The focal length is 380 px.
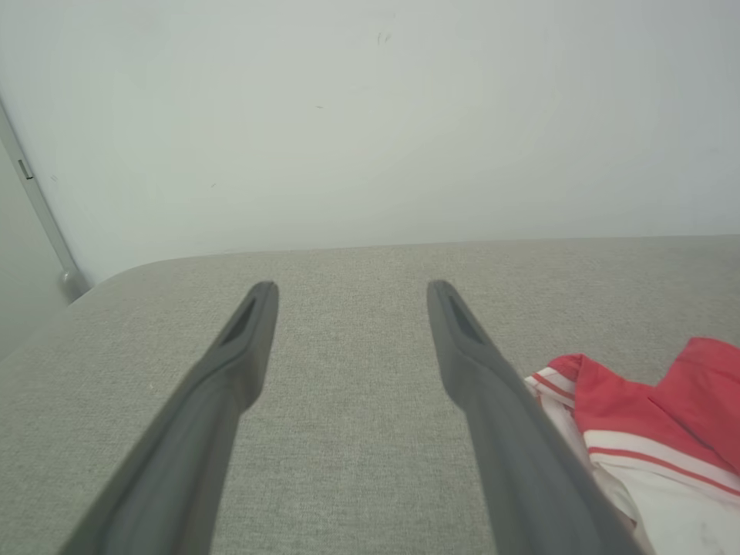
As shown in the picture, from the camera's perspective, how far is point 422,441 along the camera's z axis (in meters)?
0.239

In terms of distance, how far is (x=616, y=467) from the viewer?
0.196 metres

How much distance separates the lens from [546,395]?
0.245 m

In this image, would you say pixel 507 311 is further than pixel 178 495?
Yes

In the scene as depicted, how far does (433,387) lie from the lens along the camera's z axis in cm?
27.3

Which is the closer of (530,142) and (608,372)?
(608,372)

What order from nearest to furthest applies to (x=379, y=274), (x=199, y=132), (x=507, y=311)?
(x=507, y=311) → (x=379, y=274) → (x=199, y=132)

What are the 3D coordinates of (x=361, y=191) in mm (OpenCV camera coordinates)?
(-14, -155, 674)

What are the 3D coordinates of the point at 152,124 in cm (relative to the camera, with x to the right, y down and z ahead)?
(-37.8, -26.6, 63.7)

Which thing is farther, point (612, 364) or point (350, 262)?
point (350, 262)

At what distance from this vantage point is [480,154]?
0.631 m

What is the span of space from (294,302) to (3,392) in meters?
0.261

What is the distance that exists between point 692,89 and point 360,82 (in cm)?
52.5

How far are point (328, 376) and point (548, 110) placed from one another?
0.557m

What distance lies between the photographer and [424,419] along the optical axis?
25.1cm

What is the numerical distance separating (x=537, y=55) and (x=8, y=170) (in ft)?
3.022

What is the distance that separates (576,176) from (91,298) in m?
0.747

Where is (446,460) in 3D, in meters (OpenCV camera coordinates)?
(0.046, 0.109, 0.227)

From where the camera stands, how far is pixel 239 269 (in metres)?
0.472

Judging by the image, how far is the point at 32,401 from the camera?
0.296m

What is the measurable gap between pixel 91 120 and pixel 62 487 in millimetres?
649

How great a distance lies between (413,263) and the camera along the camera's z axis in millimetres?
447

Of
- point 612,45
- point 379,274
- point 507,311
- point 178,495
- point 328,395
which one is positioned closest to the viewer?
point 178,495
